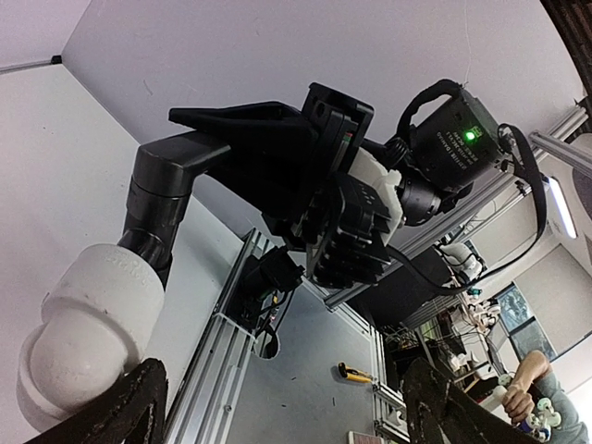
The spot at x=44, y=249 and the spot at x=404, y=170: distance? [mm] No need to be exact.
485 millimeters
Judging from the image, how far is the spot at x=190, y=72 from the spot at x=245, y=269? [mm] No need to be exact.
468 millimeters
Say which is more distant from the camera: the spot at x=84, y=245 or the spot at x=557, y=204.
the spot at x=557, y=204
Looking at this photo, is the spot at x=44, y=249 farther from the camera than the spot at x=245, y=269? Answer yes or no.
no
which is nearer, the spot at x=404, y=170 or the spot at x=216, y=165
the spot at x=216, y=165
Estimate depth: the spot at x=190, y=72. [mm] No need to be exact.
647 millimeters
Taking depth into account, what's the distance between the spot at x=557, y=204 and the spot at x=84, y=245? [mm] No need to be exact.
4998 millimeters
